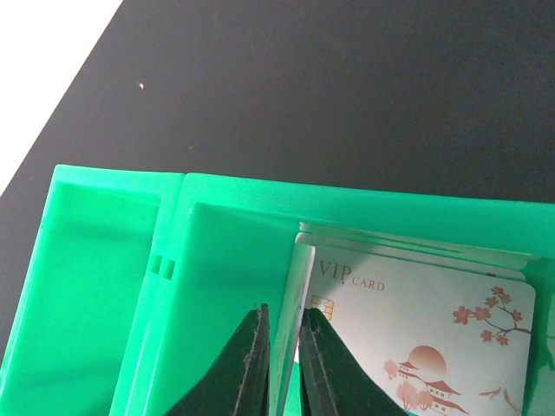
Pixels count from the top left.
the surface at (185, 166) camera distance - 25.2 cm
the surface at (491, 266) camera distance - 11.7 cm
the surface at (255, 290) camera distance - 14.7 cm
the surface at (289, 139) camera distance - 20.0 cm
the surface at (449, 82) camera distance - 15.2 cm
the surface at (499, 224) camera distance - 6.6 cm
